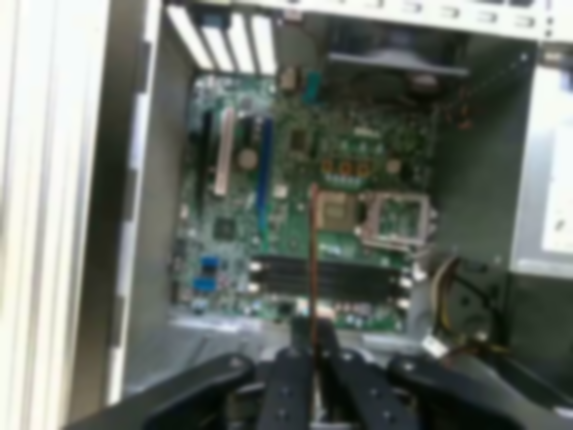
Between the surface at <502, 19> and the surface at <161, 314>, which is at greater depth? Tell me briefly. Looks like the surface at <161, 314>.
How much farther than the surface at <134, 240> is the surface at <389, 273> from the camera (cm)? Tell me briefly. About 14.6 centimetres further away.
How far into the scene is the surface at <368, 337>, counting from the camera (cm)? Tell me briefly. Depth: 37.4 centimetres.
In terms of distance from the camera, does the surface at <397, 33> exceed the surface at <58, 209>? no
